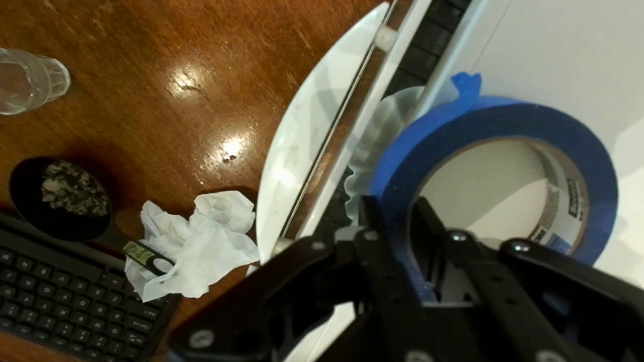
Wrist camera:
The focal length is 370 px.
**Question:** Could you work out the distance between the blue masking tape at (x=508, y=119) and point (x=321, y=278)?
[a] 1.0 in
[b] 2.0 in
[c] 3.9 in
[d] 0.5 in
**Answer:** [c] 3.9 in

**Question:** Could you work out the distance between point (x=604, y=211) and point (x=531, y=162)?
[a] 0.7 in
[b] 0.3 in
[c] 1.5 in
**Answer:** [c] 1.5 in

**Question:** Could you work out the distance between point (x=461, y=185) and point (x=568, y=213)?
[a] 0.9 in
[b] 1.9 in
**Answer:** [b] 1.9 in

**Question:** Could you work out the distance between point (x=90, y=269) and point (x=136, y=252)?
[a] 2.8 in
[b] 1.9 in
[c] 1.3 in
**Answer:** [a] 2.8 in

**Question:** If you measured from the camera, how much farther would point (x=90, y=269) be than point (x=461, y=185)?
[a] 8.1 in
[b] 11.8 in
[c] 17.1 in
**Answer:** [a] 8.1 in

